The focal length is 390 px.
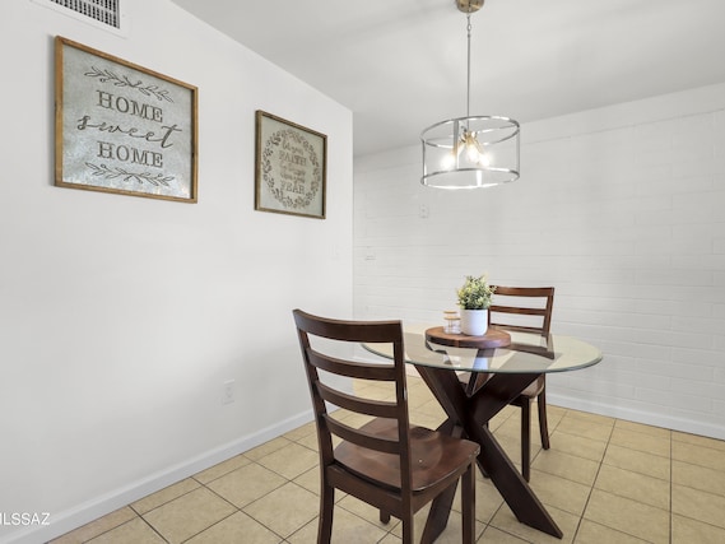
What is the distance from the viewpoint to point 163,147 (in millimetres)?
1863

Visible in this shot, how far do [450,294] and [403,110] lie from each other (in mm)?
1747

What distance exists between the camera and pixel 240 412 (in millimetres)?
2280

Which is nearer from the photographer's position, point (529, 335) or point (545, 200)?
point (529, 335)

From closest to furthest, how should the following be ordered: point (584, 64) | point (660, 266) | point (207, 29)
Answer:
1. point (207, 29)
2. point (584, 64)
3. point (660, 266)

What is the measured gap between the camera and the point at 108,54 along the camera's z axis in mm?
1661

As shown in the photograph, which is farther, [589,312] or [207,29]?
[589,312]

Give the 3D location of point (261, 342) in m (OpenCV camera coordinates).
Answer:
(-0.63, 0.44, 2.42)

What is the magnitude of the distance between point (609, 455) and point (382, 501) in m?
1.91

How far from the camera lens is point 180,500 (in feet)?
5.97

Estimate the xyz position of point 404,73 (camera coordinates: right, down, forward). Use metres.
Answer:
(0.27, -1.29, 2.54)

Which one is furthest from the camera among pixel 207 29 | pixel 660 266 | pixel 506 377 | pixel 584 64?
pixel 660 266

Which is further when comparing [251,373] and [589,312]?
[589,312]

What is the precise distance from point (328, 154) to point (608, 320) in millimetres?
2491

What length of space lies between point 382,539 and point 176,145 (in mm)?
2035

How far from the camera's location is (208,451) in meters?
2.11

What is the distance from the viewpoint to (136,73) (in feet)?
5.77

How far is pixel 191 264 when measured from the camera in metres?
2.03

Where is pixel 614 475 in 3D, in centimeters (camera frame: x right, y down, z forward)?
(136, 110, 216)

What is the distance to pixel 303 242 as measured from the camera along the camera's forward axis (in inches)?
108

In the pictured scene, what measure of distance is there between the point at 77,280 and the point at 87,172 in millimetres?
458

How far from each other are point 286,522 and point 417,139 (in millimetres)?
3358

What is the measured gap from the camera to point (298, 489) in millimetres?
1947
